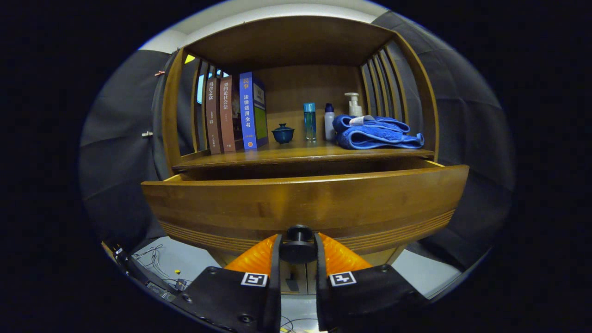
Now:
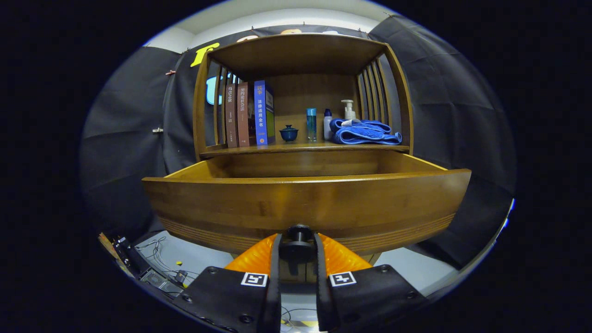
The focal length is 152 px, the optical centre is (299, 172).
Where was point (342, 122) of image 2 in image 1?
[350, 119]
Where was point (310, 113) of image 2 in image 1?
[307, 108]
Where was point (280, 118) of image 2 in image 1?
[272, 115]
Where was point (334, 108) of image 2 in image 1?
[336, 103]
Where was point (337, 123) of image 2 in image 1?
[344, 121]
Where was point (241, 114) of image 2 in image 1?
[225, 113]
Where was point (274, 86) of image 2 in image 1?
[264, 79]
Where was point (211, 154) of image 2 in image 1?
[187, 166]
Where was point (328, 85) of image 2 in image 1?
[328, 76]
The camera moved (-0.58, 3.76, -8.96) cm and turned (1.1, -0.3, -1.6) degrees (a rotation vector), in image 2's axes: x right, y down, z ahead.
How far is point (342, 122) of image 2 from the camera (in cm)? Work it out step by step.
Same point in image 1: (350, 119)
Lens distortion: too large to triangulate
Depth ≈ 36.1 cm
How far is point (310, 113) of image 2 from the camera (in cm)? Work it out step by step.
Same point in image 1: (307, 108)
Lens distortion: too large to triangulate
Depth ≈ 50.4 cm
